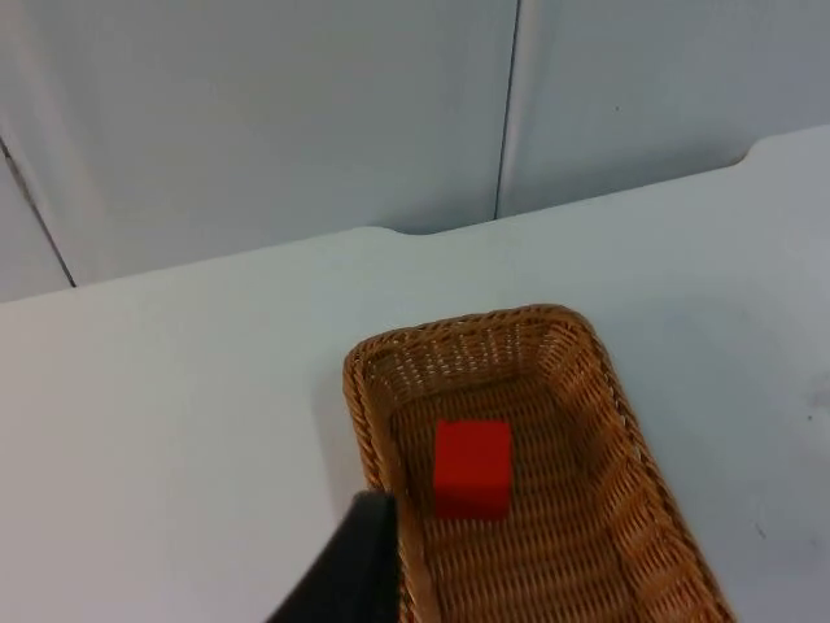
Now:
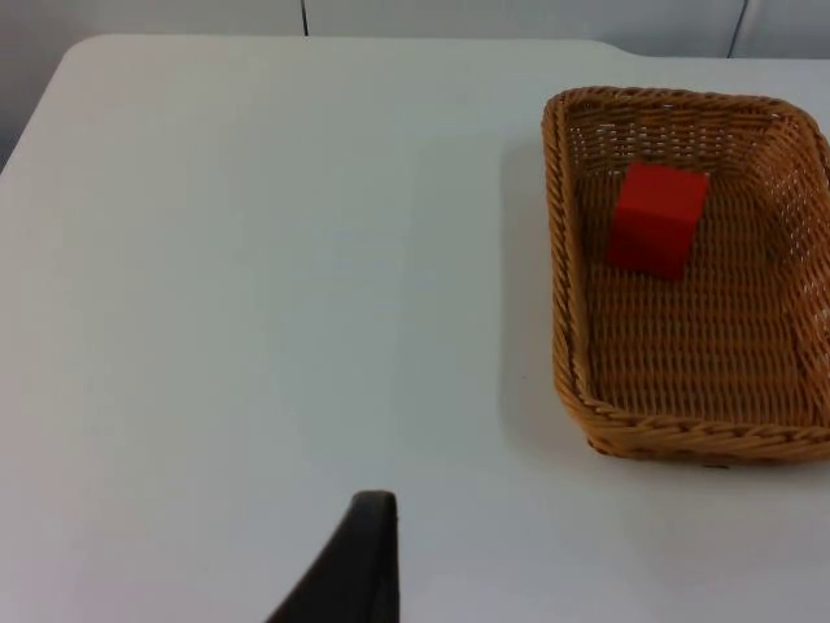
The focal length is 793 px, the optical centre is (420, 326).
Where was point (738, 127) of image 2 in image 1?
[523, 336]
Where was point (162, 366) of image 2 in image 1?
out of view
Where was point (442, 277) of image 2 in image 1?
[282, 571]
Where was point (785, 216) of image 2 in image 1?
[582, 420]
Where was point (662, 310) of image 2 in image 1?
[498, 558]
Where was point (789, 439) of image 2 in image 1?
out of view
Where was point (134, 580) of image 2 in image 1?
out of view
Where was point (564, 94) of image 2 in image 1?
[359, 349]
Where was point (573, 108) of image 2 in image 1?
[370, 359]
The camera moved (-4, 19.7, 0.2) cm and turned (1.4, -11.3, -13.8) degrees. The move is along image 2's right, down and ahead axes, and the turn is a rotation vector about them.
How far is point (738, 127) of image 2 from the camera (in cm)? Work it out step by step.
In image 1: (523, 336)
Lens distortion: small
With the camera's turn undone = (523, 336) rotated by (-1.4, 11.3, 13.8) degrees = (679, 401)
Shift in y = 401 - 127 = 274 px
Pixels from centre = 401 - 326 = 75 px
Depth = (focal length * move down - pixels from centre * move ahead) / shift = (793 * 19.7 - 75 * 0.2) / 274 = (15622.1 - 15) / 274 = 15607.1 / 274 = 57.0 cm
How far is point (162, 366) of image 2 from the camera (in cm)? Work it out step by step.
In image 1: out of view, so can't triangulate
Estimated depth ≈ 48.5 cm
